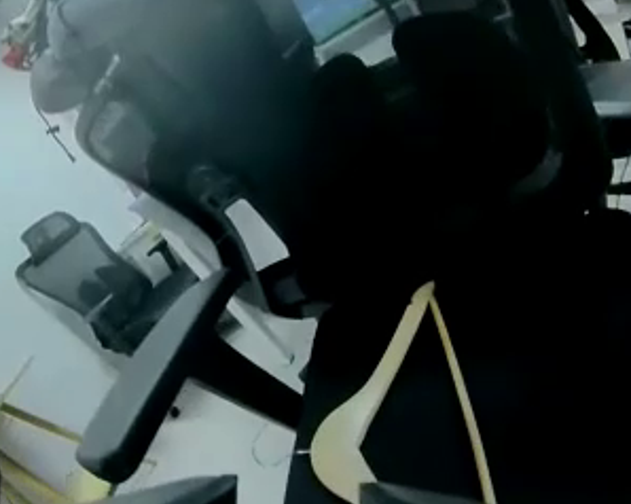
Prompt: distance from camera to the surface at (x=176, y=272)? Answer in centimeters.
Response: 161.8 centimeters

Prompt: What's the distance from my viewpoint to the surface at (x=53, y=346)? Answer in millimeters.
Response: 1176 millimeters

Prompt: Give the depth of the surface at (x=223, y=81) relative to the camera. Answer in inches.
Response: 16.7 inches

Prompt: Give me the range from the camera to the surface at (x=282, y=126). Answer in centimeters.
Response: 42.4 centimeters

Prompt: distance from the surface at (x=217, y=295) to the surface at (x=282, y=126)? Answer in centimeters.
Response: 24.6 centimeters

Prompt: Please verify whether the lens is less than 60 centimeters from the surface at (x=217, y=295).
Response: Yep

